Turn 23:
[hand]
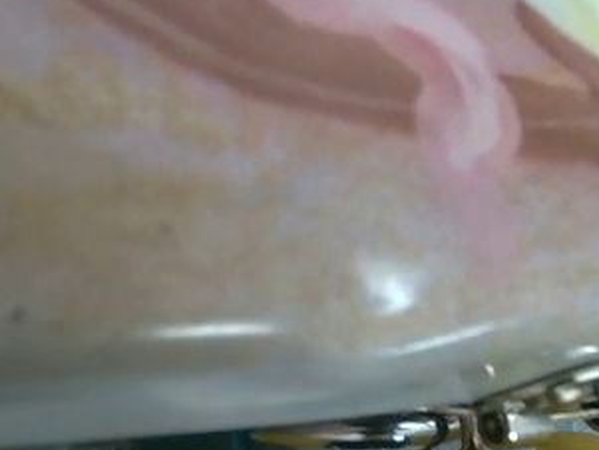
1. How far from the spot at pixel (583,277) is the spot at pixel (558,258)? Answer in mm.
Roughly 2 mm.
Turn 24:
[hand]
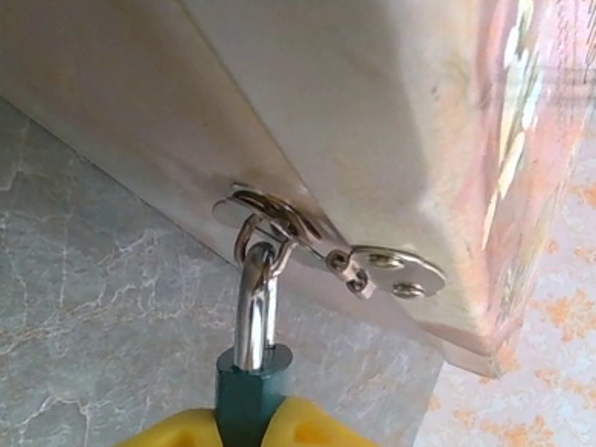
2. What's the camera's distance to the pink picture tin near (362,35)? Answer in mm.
Roughly 45 mm.
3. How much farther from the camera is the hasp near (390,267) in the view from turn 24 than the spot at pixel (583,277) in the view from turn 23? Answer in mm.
44 mm.
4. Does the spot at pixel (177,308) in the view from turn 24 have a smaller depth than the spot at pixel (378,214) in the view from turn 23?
No.
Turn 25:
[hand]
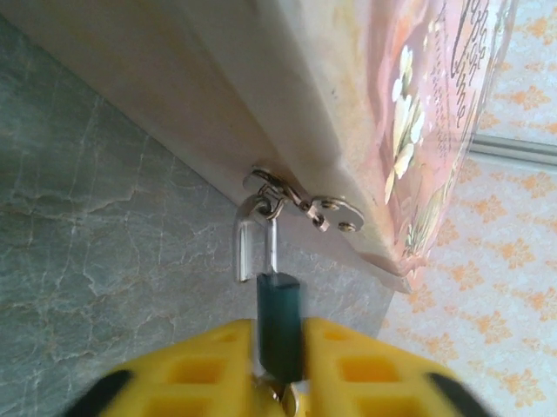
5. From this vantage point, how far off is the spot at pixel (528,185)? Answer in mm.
Roughly 648 mm.
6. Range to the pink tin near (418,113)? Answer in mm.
Roughly 93 mm.
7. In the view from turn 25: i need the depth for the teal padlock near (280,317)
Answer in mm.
Roughly 83 mm.
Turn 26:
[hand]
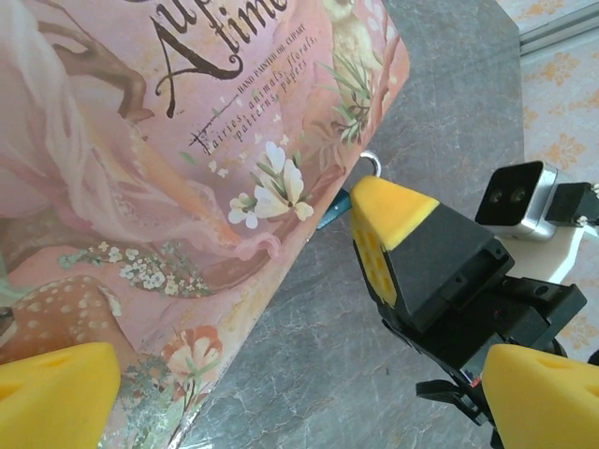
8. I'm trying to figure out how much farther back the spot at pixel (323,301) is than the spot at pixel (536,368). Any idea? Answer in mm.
Roughly 193 mm.
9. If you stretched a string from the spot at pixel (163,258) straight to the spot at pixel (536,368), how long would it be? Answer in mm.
Roughly 94 mm.
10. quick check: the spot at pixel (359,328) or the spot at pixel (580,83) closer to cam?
The spot at pixel (359,328).
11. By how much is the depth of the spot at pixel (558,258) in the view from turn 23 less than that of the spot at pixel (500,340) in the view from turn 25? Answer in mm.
537 mm.
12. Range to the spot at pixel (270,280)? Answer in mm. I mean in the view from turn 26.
Roughly 129 mm.
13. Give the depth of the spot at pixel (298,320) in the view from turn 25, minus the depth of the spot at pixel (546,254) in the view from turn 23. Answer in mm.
45 mm.
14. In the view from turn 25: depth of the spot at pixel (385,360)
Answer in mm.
Roughly 69 mm.
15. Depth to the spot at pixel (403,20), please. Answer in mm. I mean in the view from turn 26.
Roughly 363 mm.
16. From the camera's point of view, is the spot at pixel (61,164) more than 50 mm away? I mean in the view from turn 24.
Yes.
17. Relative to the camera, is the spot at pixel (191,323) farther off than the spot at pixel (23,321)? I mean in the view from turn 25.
Yes.
